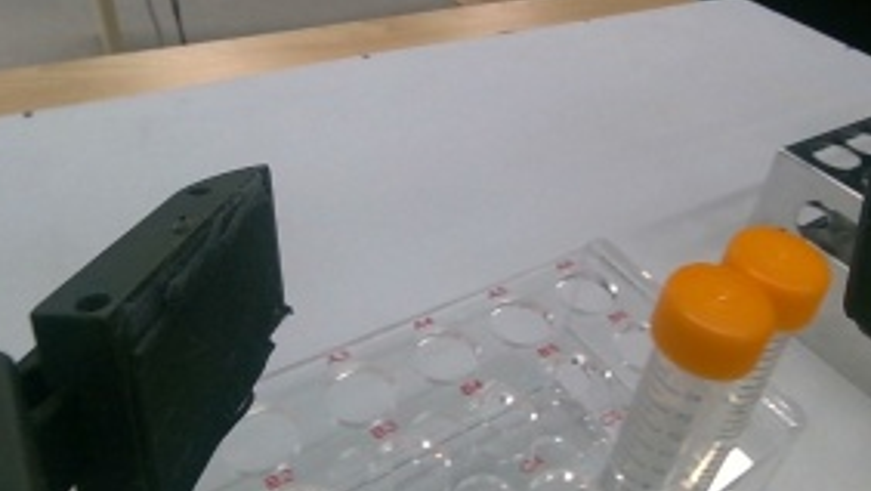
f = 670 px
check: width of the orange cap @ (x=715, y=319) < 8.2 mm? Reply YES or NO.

NO

